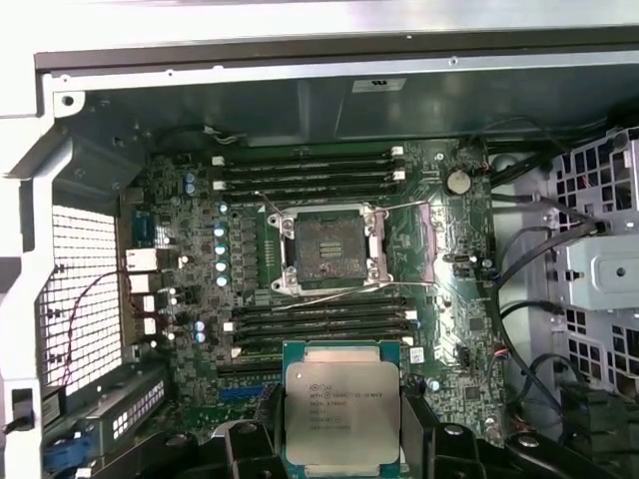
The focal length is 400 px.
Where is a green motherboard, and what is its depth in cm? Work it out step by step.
Position in the image: (355, 241)
Opposite edges: (170, 300), (483, 290)
Span in the image = √((483 − 170)² + (300 − 290)²) = 313 px
Actual span ≈ 26.4 cm
Depth = focal length × actual span / span in the image = 400 × 26.4 / 313 = 33.7 cm
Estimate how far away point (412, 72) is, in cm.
19.2
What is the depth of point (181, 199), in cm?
33.7
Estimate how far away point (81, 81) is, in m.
0.187
